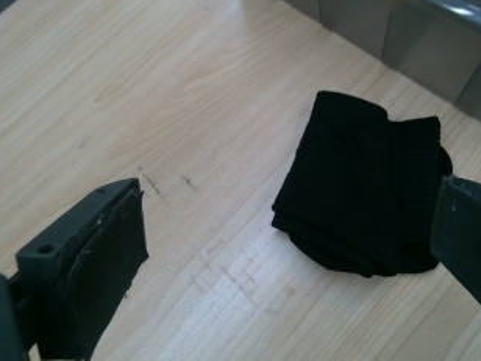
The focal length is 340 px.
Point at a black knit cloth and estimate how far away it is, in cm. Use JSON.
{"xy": [355, 203], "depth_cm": 18.5}
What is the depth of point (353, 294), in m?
0.20
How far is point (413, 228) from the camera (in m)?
0.18
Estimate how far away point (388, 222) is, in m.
0.18
